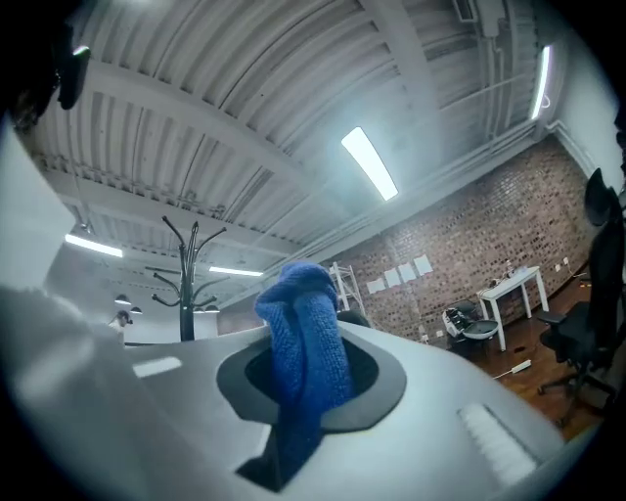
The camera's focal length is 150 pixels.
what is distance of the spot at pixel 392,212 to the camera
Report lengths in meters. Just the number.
2.429
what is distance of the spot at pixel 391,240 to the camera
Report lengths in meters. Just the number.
2.430
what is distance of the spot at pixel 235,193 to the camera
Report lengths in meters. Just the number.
1.897
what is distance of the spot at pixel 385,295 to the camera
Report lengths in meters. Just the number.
2.304
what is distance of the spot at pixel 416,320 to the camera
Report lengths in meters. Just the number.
1.894
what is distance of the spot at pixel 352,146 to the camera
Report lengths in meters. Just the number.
1.052
